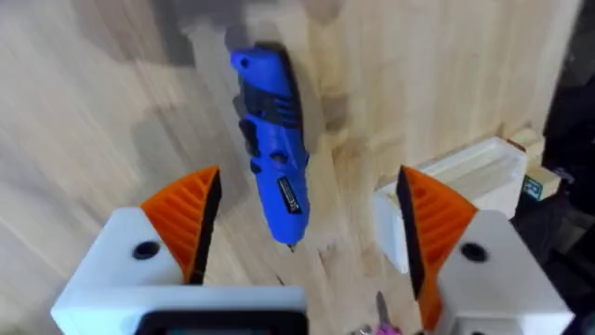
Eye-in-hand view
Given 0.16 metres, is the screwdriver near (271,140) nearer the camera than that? no
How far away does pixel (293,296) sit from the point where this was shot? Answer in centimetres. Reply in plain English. Pixel (293,296) appears at a camera distance of 9.9 centimetres.
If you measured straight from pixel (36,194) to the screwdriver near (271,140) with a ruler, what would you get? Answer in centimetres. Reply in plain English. From pixel (36,194) to the screwdriver near (271,140) it is 19.0 centimetres.
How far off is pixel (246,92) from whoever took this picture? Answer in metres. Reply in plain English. Pixel (246,92) sits 0.261 metres from the camera.
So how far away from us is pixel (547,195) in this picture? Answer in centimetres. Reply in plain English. The distance from the camera to pixel (547,195) is 47.0 centimetres.
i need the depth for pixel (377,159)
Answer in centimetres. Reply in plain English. Relative to the camera, pixel (377,159) sits at a depth of 39.3 centimetres.
